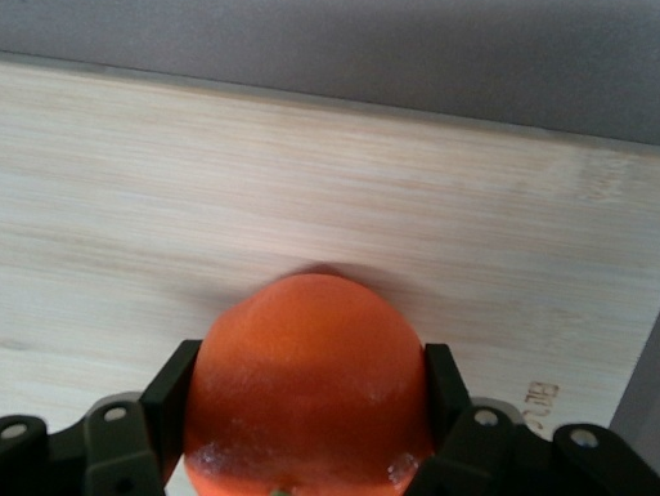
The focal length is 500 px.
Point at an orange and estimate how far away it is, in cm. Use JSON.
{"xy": [306, 396], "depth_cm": 12.1}
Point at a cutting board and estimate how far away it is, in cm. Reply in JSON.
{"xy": [112, 205], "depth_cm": 16.2}
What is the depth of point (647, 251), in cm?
15.1
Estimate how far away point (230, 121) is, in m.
0.148
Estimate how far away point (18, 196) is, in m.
0.164
